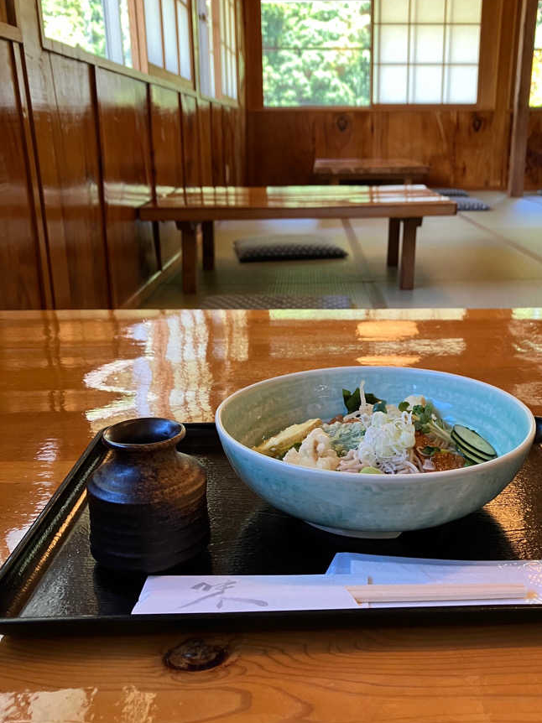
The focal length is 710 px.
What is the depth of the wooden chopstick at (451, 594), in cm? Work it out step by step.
Opposite edges: (350, 596), (530, 591)
True span ≈ 10.6 cm
Span in pixels = √((530 − 350)² + (596 − 591)²) = 180 px
Depth = focal length × true span / span in pixels = 710 × 10.6 / 180 = 41.8 cm
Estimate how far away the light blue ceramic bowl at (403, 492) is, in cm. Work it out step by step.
Opposite edges: (216, 428), (536, 428)
True span ≈ 21.7 cm
Span in pixels = 536 − 216 = 320 px
Depth = focal length × true span / span in pixels = 710 × 21.7 / 320 = 48.1 cm
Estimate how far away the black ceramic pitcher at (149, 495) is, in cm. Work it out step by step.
Opposite edges: (148, 417), (148, 575)
True span ≈ 10.0 cm
Span in pixels = 575 − 417 = 158 px
Depth = focal length × true span / span in pixels = 710 × 10.0 / 158 = 44.9 cm
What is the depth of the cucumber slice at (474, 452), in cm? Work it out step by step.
Opposite edges: (457, 449), (496, 455)
True span ≈ 3.1 cm
Span in pixels = √((496 − 457)² + (455 − 449)²) = 39 px
Depth = focal length × true span / span in pixels = 710 × 3.1 / 39 = 56.4 cm
